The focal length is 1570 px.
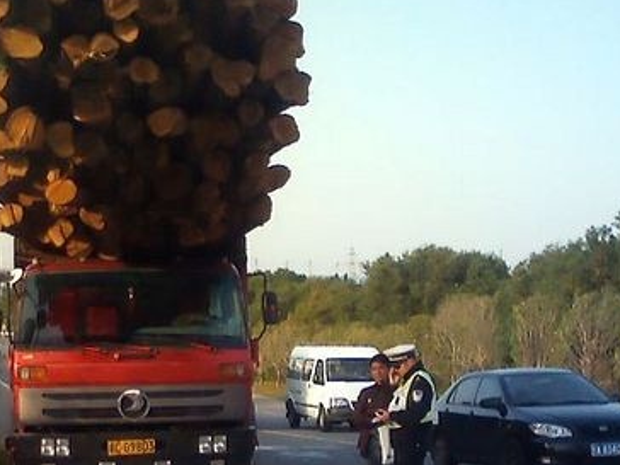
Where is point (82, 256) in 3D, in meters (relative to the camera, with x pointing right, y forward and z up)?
(-2.24, 15.46, -0.23)

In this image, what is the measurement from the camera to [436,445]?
21214 mm

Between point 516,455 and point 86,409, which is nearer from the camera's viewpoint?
point 86,409

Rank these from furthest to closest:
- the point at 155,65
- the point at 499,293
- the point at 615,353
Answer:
the point at 499,293 > the point at 615,353 > the point at 155,65

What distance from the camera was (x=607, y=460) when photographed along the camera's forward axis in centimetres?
1843

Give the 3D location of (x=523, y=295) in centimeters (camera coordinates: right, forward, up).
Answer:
(978, 7163, -288)

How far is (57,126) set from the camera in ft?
44.5

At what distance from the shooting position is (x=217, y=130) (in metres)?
14.1

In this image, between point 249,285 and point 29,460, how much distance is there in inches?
123

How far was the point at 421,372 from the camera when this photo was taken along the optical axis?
45.0 feet

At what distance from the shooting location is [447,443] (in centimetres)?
2093

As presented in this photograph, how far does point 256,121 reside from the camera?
14.2 metres

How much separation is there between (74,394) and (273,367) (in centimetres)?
5348

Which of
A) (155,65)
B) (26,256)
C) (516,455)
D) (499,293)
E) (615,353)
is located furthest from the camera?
(499,293)

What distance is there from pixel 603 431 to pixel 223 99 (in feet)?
23.5

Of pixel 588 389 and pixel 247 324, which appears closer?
pixel 247 324

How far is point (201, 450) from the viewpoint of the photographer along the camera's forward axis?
14757 millimetres

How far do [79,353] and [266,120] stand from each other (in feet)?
9.29

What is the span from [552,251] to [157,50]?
2529 inches

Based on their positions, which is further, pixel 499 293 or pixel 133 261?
pixel 499 293

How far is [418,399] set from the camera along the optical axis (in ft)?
44.4

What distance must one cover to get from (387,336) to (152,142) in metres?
44.4

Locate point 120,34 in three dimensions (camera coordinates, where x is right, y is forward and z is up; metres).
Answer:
(-1.61, 13.27, 1.67)
